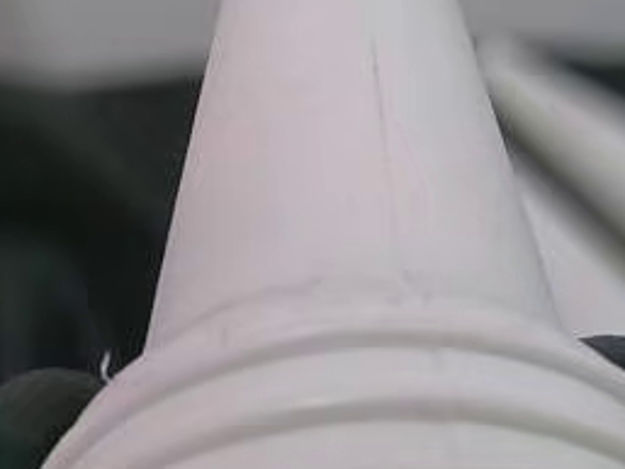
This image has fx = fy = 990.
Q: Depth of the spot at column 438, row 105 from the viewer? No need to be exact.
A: 9 centimeters
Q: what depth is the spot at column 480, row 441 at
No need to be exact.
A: 6 centimeters
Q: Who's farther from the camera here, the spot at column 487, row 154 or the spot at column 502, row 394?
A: the spot at column 487, row 154
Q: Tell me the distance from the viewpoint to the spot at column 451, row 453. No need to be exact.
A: 6 centimeters
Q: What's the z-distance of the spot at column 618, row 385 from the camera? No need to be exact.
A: 7 centimeters
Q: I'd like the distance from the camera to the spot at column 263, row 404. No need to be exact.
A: 6 centimeters
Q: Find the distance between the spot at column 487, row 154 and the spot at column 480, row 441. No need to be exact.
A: 3 centimeters
